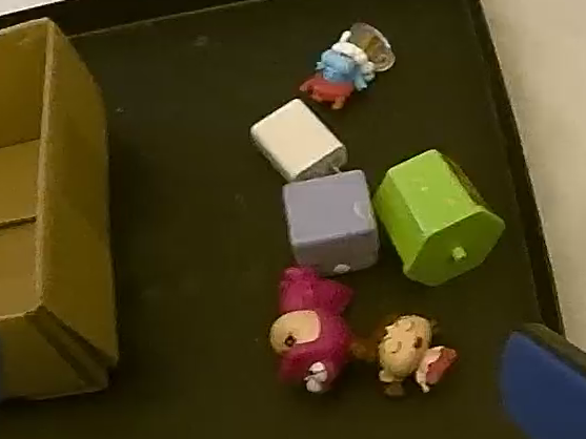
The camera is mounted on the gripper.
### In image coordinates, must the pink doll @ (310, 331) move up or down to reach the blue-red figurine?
up

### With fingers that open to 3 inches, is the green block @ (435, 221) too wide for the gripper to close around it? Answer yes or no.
no

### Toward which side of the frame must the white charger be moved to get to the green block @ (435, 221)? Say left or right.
right

